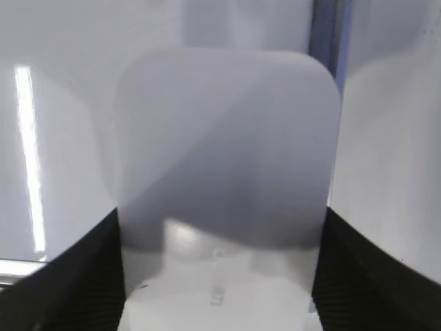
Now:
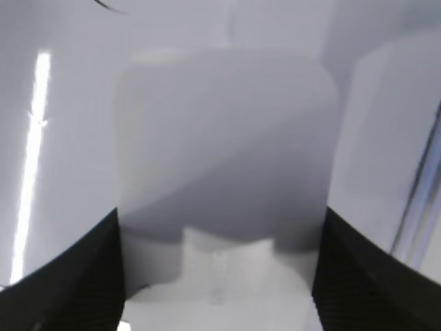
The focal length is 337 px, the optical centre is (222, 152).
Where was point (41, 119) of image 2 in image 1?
out of view
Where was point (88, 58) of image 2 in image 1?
out of view
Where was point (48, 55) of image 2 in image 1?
out of view
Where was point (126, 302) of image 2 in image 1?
moved
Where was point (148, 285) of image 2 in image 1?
moved
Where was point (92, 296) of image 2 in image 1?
on the gripper
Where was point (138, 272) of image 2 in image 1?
moved
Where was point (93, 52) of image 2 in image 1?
out of view
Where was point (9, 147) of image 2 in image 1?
out of view
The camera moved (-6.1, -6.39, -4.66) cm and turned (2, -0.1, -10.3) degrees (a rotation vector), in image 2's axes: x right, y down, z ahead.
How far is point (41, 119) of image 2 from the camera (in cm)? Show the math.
In image 1: out of view, so can't triangulate
Depth ≈ 23.9 cm
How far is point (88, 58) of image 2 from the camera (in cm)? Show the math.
In image 1: out of view, so can't triangulate
Depth ≈ 22.7 cm
